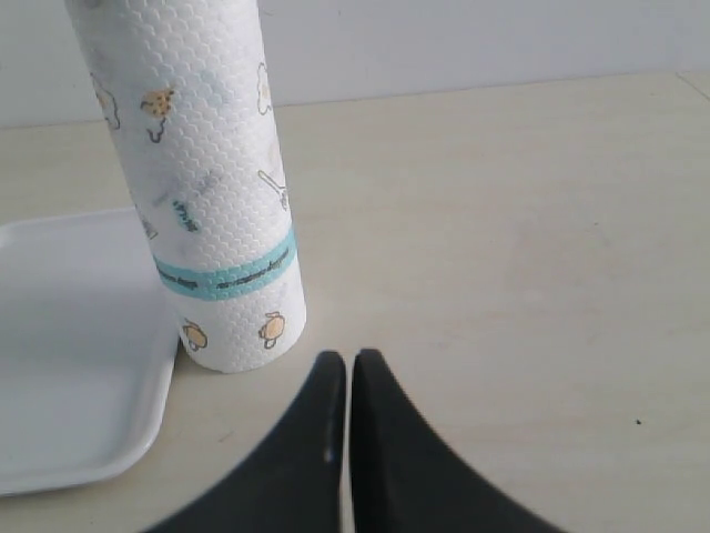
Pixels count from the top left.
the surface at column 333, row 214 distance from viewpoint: 470 mm.
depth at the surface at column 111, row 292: 413 mm.
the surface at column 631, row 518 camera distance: 249 mm.
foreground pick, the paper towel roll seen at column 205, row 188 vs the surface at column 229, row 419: The paper towel roll seen at column 205, row 188.
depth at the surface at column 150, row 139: 248 mm.
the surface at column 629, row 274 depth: 374 mm.
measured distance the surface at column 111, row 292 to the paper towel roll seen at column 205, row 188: 196 mm.
